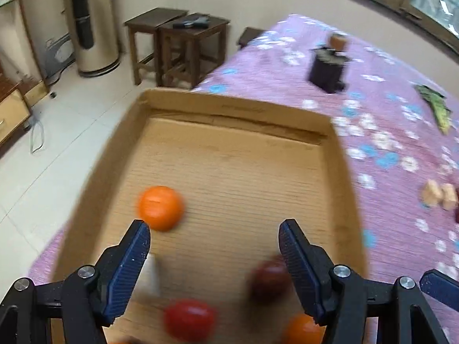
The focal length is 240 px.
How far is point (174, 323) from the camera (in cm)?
11.5
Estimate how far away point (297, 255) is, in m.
0.087
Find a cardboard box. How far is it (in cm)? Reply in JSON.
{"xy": [248, 166], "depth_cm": 22.4}
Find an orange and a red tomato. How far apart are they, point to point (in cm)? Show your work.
Orange: at (159, 207), depth ≈ 16.3 cm
Red tomato: at (190, 319), depth ≈ 11.6 cm
Gap across the image ≈ 6.4 cm
Depth gap = 16.3 - 11.6 = 4.7 cm
Distance = sqrt(gap across the image^2 + depth gap^2) = sqrt(6.4^2 + 4.7^2) = 7.9 cm
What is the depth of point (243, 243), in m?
0.176
